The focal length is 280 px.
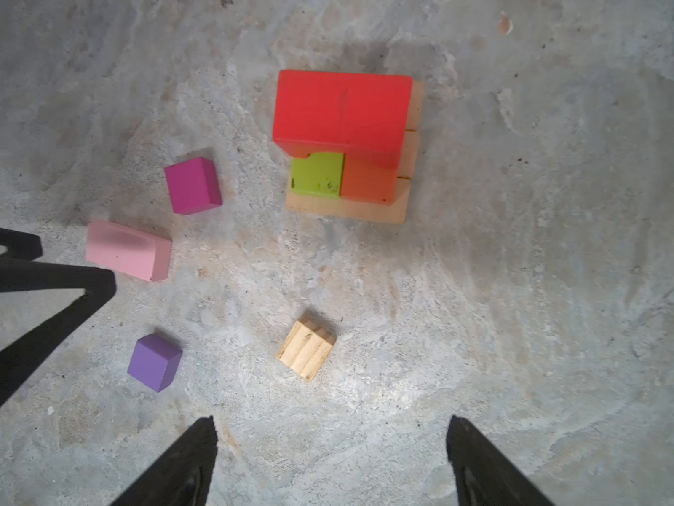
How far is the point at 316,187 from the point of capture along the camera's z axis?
6.42 inches

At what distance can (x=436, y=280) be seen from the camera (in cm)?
18.3

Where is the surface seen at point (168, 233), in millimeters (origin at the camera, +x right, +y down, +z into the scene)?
(-129, -13, 215)

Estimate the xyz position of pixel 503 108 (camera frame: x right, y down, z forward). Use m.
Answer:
(0.096, -0.078, 0.172)

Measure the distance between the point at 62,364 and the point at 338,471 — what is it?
0.836ft

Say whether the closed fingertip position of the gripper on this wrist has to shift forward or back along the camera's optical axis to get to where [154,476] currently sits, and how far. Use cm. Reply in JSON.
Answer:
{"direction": "back", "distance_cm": 2.5}

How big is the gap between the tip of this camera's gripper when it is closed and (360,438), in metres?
0.127

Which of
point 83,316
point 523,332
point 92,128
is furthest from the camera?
point 92,128

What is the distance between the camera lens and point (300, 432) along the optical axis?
0.204 meters

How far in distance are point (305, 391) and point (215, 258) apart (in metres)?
0.113

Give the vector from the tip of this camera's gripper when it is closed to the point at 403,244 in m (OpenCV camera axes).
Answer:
(0.046, -0.061, 0.095)

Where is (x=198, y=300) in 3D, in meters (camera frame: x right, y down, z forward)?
(-0.106, 0.034, 0.213)

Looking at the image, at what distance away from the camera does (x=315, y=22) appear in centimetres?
18.9

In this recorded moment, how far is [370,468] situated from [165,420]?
0.170 m

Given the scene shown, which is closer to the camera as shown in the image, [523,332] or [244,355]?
[523,332]

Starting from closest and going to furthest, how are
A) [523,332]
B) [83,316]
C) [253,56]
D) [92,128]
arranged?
[83,316] → [523,332] → [253,56] → [92,128]

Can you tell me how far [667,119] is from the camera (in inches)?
6.27

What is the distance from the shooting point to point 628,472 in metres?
0.168

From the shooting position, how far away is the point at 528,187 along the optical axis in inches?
6.76

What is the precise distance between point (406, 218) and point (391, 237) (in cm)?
1.5

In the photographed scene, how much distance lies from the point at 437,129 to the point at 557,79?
0.215 feet

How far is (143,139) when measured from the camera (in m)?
0.215

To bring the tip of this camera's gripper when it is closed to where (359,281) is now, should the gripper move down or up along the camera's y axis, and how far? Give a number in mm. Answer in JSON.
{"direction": "up", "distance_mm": 38}

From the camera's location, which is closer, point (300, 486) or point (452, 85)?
point (452, 85)

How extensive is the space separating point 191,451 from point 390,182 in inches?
5.39

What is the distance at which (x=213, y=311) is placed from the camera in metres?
0.212

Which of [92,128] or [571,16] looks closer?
[571,16]
